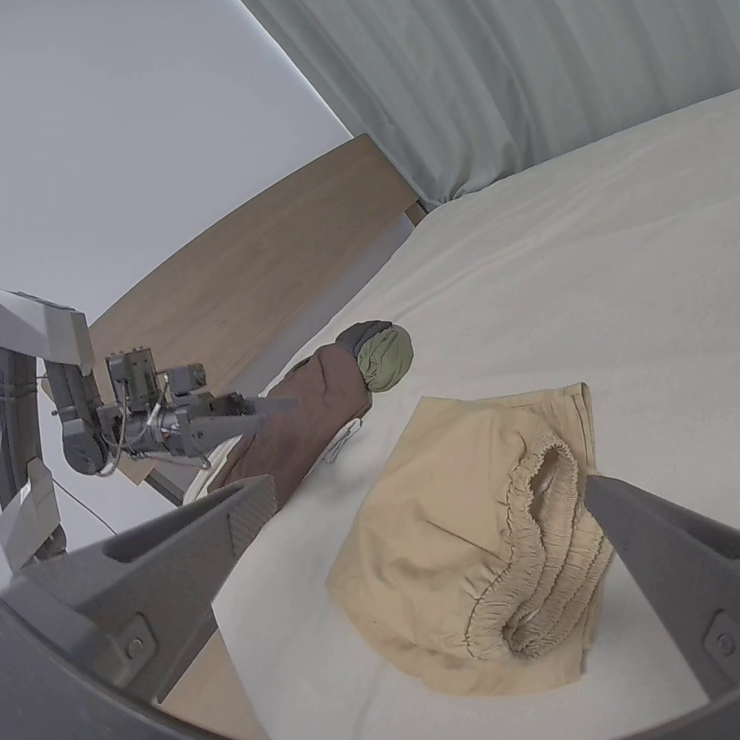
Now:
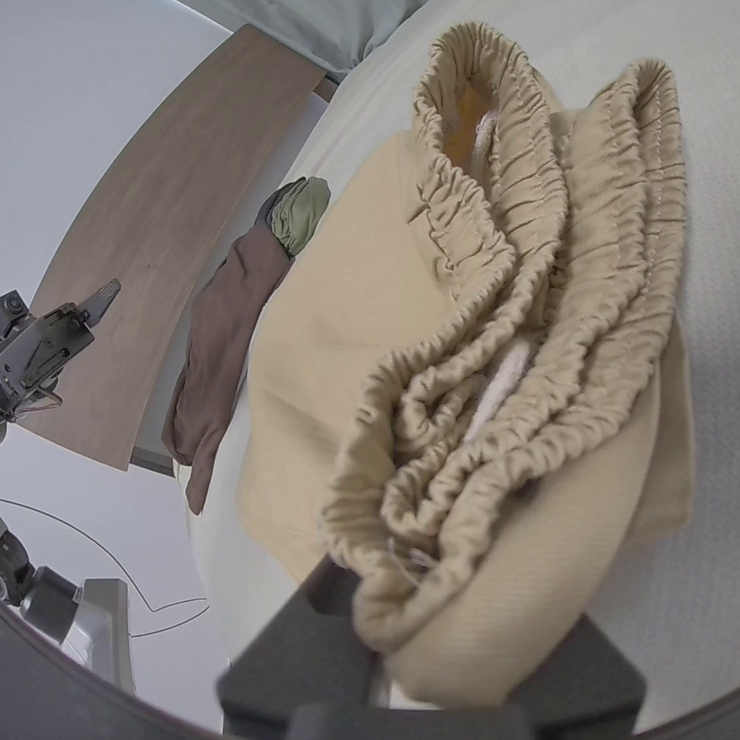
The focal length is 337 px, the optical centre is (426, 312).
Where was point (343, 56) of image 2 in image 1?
[437, 189]
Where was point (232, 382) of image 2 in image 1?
[299, 475]
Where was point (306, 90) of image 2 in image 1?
[398, 210]
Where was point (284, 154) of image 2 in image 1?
[366, 264]
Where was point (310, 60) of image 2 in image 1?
[408, 184]
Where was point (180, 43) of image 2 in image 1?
[306, 130]
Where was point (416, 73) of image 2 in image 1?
[503, 281]
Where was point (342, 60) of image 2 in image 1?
[435, 192]
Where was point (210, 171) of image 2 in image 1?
[300, 258]
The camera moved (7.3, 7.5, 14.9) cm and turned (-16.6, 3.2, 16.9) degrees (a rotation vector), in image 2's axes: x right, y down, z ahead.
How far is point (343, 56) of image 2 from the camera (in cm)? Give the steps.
In image 1: (437, 189)
Lens distortion: too large to triangulate
Estimated depth ≈ 107.5 cm
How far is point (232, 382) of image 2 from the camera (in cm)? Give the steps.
In image 1: (299, 475)
Lens distortion: too large to triangulate
Estimated depth ≈ 37.6 cm
